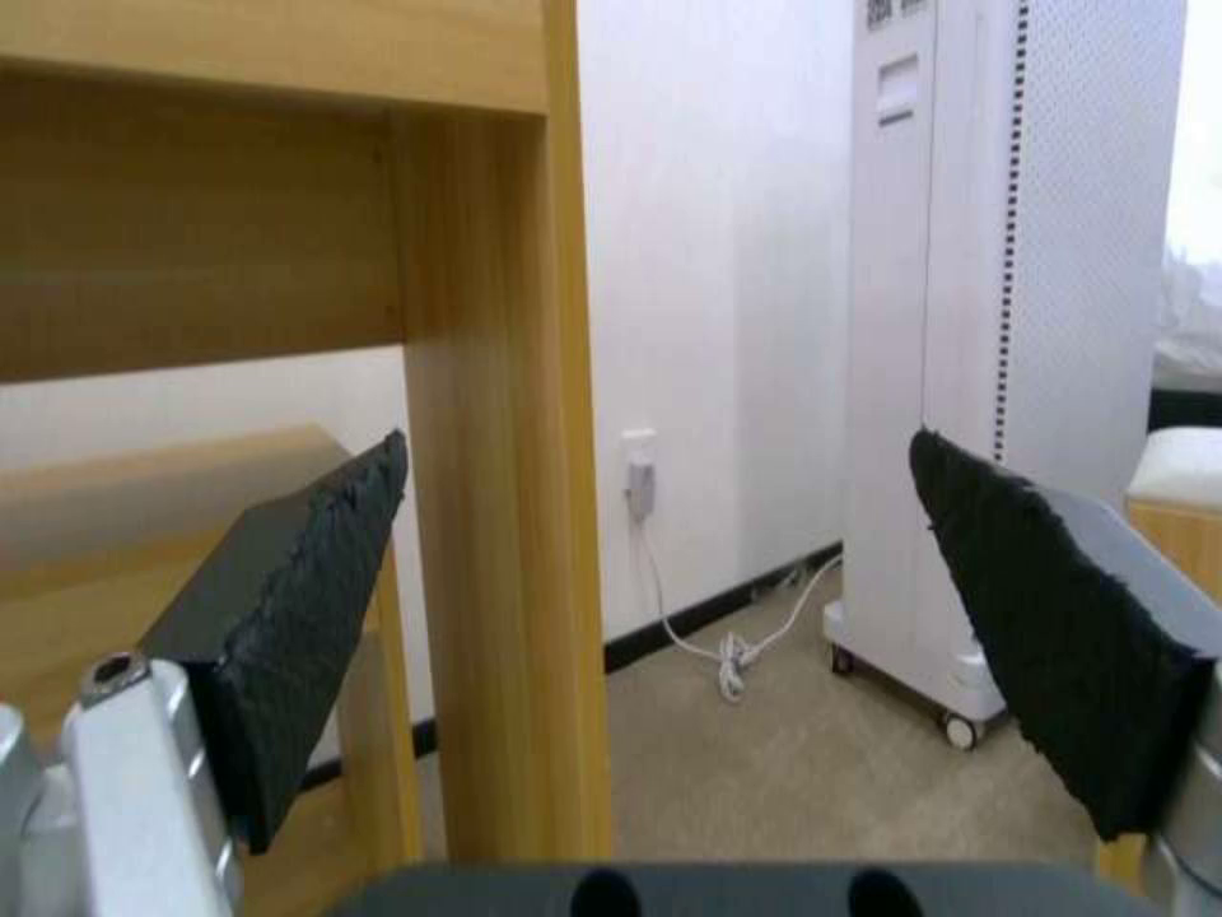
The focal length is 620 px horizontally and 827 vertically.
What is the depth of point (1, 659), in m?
0.387
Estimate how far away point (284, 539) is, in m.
0.088
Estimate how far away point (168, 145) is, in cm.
58.2
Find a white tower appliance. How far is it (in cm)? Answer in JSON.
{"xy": [1018, 320], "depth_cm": 94.0}
